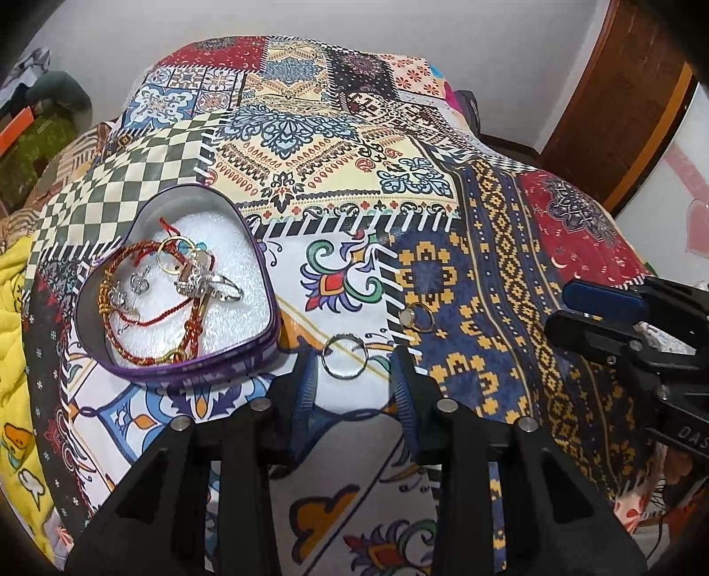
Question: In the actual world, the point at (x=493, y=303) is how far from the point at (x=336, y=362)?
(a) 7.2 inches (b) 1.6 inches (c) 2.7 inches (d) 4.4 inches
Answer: (d) 4.4 inches

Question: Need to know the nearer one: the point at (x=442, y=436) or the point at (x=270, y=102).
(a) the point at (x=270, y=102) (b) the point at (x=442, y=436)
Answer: (b) the point at (x=442, y=436)

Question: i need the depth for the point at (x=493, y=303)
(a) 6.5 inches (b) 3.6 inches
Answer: (a) 6.5 inches

